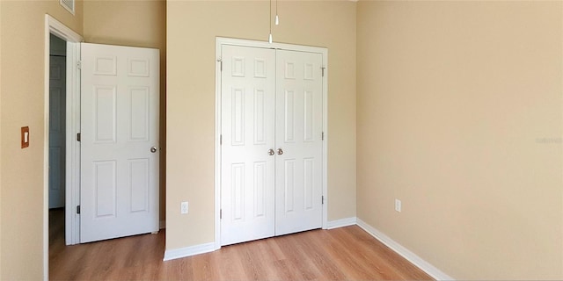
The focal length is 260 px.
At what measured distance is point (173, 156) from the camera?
244cm

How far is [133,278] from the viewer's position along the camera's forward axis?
2.12m

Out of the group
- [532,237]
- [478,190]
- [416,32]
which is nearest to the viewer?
[532,237]

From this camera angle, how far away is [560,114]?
1.41 metres

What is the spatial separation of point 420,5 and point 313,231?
247cm

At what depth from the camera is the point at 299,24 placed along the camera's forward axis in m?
2.87

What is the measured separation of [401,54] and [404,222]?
5.23 feet

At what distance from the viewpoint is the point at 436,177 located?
85.4 inches

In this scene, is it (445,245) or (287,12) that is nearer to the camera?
(445,245)

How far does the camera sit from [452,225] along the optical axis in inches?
80.0

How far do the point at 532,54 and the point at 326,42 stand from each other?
185 centimetres

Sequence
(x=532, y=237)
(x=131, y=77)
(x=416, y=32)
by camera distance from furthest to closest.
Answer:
(x=131, y=77) > (x=416, y=32) > (x=532, y=237)

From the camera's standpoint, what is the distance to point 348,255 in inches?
98.9

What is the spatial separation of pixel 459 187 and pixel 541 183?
50cm

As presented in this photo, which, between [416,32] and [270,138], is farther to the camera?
[270,138]

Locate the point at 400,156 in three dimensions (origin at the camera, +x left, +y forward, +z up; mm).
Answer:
(-1143, 2533, -156)

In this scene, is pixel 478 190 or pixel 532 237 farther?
pixel 478 190

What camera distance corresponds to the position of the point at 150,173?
9.47 ft

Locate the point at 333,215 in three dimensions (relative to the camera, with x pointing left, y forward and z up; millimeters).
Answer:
(-620, 3131, -891)

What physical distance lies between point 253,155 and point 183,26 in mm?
1393

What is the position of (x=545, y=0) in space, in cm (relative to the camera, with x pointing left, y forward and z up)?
(-147, 147, 78)

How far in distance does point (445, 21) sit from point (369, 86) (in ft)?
3.23

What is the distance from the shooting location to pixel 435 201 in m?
2.17
